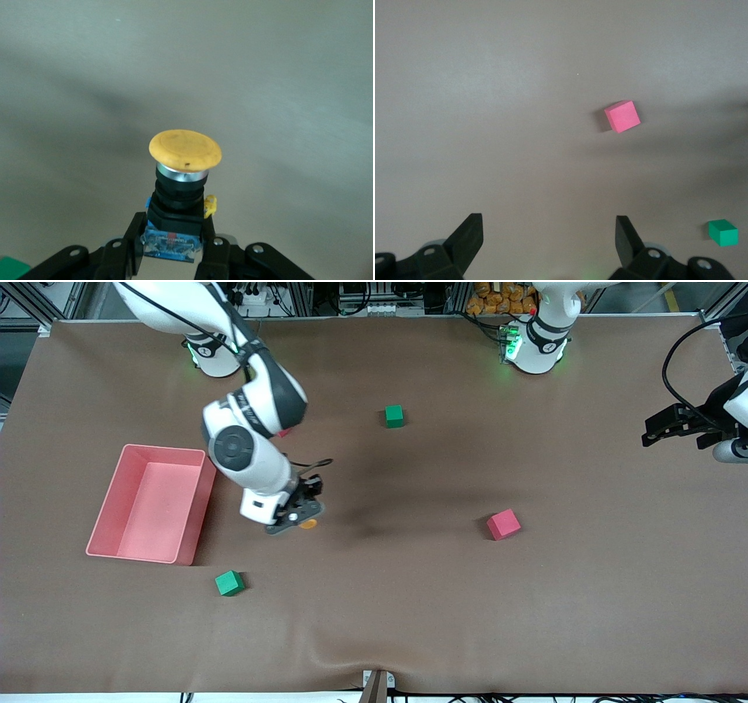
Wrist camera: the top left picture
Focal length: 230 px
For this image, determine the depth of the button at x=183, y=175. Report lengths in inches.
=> 4.7 inches
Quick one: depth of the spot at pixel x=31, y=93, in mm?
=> 342 millimeters
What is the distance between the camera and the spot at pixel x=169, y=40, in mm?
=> 304 millimeters
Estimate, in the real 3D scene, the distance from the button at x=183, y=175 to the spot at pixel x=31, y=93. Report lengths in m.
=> 0.338 meters
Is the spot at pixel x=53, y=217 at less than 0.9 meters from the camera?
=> yes
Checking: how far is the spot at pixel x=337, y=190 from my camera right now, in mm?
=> 307 millimeters
